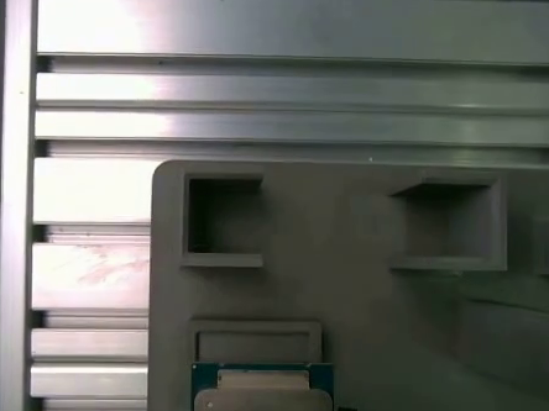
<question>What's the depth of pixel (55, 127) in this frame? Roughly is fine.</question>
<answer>Approx. 224 mm.</answer>
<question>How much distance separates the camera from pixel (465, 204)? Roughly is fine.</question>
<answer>Approx. 216 mm.</answer>
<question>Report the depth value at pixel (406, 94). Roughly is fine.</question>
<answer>Approx. 245 mm.</answer>
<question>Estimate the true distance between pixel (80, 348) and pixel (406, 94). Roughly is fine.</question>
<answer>Approx. 195 mm.</answer>
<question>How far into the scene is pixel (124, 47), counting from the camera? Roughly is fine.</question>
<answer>Approx. 231 mm.</answer>
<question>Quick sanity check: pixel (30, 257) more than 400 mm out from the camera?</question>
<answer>No.</answer>
